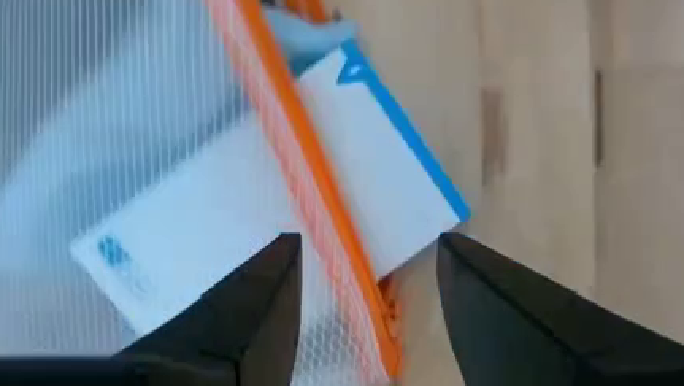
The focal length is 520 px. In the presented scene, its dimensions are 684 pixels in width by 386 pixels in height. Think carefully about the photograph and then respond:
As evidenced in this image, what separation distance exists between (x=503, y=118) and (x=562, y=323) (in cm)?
15.9

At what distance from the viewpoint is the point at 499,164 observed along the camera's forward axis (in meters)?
0.213

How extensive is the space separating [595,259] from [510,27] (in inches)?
3.99

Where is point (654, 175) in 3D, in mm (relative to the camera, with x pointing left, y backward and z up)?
(-122, -202, 7)

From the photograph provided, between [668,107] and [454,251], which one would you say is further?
[668,107]

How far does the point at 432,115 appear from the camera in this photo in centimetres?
22.0

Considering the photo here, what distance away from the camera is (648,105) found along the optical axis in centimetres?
20.5

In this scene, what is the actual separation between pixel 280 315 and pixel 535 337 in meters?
0.036

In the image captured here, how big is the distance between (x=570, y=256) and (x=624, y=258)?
2.0 centimetres

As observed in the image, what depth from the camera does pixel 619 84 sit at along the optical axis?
0.682ft

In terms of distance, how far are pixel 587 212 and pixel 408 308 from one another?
0.081 metres

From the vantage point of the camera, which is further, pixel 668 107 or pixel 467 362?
pixel 668 107

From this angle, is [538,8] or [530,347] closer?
[530,347]

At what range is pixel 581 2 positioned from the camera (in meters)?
0.214

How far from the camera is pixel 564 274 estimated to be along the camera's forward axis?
20.4cm

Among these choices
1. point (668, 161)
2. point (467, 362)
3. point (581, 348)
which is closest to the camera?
point (581, 348)

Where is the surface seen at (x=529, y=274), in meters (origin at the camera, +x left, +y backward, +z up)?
(-0.031, -0.085, -0.013)

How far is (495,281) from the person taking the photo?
0.268 feet

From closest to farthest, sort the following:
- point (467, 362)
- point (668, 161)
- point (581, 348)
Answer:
point (581, 348) < point (467, 362) < point (668, 161)

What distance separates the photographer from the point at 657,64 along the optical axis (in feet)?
0.677

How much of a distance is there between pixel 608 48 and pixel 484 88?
5.2 centimetres

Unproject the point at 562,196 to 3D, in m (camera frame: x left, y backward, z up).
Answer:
(-0.088, -0.207, -0.001)

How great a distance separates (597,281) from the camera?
202 mm
